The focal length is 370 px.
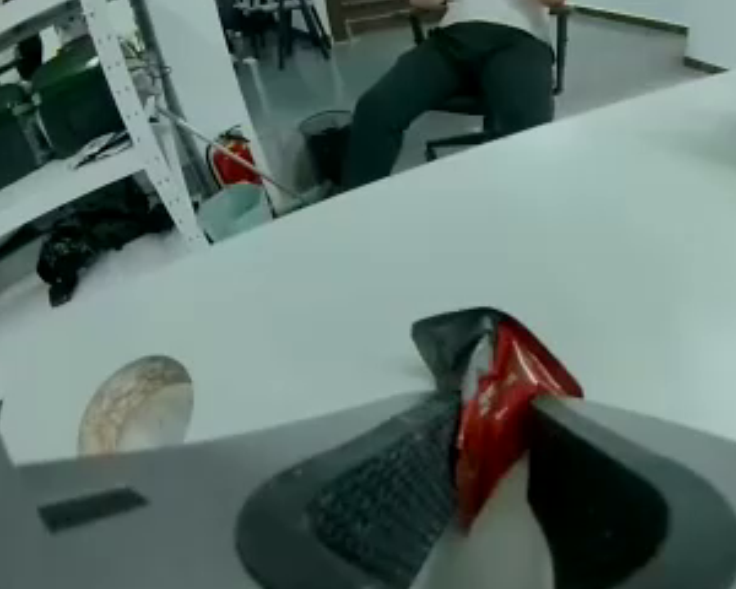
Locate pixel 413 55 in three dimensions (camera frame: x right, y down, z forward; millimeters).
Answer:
(112, -835, 1138)

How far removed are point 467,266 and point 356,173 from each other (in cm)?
117.3

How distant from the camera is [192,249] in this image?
3.503 feet

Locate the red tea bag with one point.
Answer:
(496, 403)

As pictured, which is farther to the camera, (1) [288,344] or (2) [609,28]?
(2) [609,28]

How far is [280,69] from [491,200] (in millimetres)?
2917

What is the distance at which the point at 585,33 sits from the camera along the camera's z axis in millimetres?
2710

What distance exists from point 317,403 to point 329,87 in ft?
8.522

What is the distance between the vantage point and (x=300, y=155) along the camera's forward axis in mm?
1531

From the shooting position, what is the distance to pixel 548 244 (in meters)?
0.156

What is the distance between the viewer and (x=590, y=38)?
259.1 cm

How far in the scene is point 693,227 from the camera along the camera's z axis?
135 mm

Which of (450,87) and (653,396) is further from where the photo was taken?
(450,87)

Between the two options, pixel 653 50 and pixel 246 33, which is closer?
pixel 653 50

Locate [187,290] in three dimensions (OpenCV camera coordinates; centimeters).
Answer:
(-9.4, 0.0, 19.9)

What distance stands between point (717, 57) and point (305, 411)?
3864mm

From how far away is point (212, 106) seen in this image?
1.189 metres

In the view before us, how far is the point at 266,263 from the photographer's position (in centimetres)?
19.7
